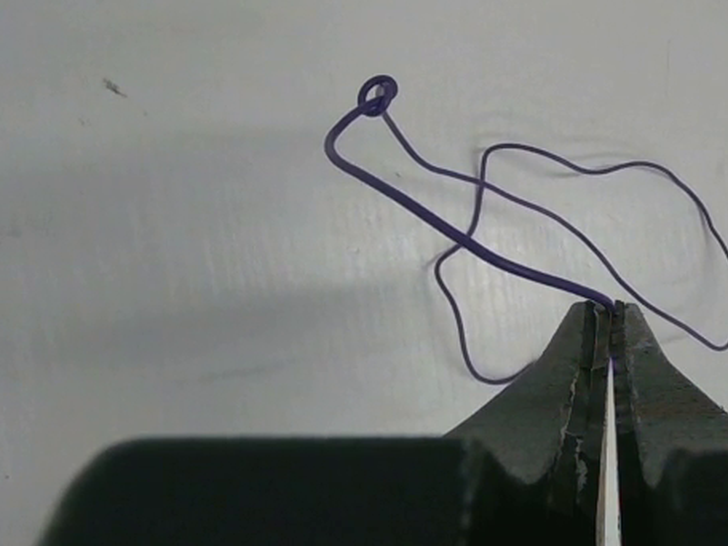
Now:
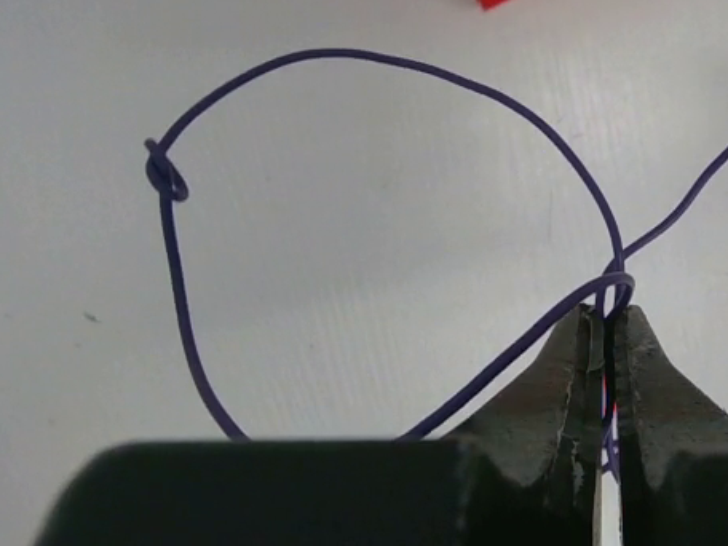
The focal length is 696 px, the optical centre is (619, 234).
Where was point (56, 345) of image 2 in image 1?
[54, 118]
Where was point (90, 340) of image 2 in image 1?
[106, 119]
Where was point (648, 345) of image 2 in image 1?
on the gripper
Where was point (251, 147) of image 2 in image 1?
out of view
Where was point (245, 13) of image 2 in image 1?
out of view
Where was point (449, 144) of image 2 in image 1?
out of view
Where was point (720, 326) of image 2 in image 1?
out of view
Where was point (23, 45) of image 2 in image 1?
out of view
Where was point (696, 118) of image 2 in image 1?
out of view
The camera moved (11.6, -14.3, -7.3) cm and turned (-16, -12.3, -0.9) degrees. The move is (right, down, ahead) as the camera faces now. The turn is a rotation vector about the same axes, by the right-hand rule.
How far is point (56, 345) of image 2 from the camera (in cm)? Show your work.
Same point in image 1: (54, 118)
Lens distortion: too large to triangulate
Estimated depth ≈ 28.8 cm
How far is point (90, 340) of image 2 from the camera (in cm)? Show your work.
Same point in image 1: (106, 119)
Lens distortion: too large to triangulate
Estimated depth ≈ 29.1 cm
